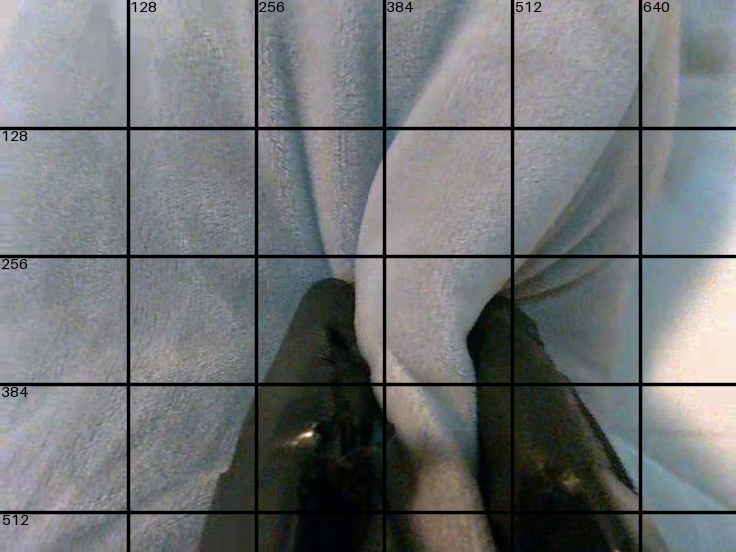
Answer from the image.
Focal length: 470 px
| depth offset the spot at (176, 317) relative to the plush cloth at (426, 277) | 0.023 metres |
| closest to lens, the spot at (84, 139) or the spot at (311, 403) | the spot at (311, 403) |
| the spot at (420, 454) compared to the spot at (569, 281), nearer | the spot at (420, 454) |
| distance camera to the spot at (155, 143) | 0.094 metres |
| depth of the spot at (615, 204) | 0.086 metres |
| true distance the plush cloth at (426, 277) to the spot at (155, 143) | 0.063 metres |
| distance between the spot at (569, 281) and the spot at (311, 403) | 0.064 metres |
